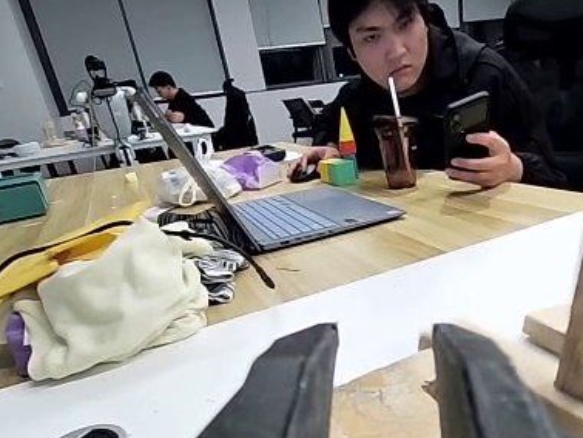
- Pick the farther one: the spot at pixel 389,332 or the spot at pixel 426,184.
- I'd go with the spot at pixel 426,184.
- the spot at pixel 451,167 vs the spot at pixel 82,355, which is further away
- the spot at pixel 451,167
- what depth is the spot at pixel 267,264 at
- The spot at pixel 267,264 sits about 56.5cm away.
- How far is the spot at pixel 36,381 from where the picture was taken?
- 38.6cm or so.
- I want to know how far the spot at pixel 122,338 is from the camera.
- It's 39.9cm away.
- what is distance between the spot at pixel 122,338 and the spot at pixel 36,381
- Roughly 6.8cm in a straight line.
